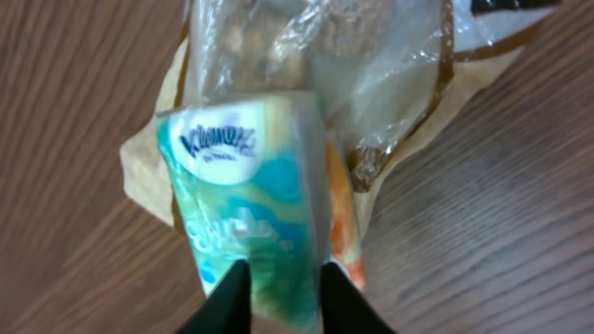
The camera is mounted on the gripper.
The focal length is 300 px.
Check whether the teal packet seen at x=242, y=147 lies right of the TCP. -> No.
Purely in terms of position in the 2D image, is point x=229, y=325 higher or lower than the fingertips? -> Lower.
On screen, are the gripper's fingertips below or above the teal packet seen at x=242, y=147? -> Below.
